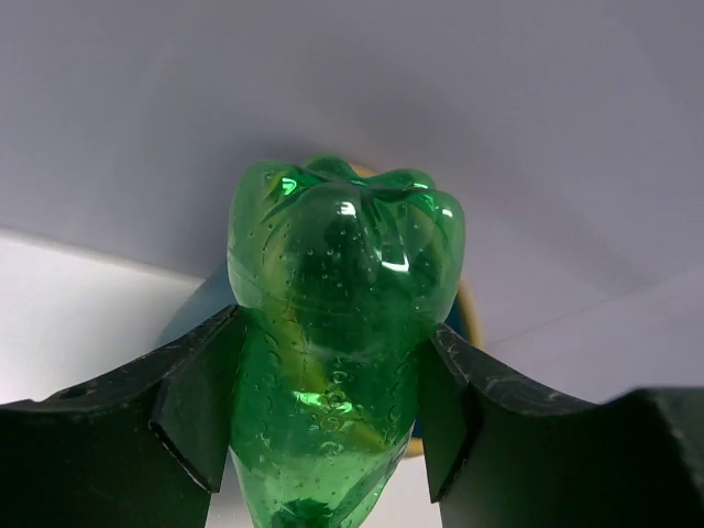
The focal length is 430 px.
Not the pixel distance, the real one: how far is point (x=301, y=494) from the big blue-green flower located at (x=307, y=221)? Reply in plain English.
This image doesn't seem to have a big blue-green flower in it.

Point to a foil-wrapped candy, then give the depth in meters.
I don't see any foil-wrapped candy in this image.

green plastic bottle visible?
Yes.

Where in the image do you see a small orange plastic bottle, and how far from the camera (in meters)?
I can't answer that: there isn't a small orange plastic bottle in the photo.

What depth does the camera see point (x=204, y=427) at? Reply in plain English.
From where the picture was taken, point (x=204, y=427) is about 0.103 meters away.

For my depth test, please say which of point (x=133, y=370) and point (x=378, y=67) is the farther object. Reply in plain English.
When point (x=133, y=370) and point (x=378, y=67) are compared by camera distance, the farther is point (x=378, y=67).

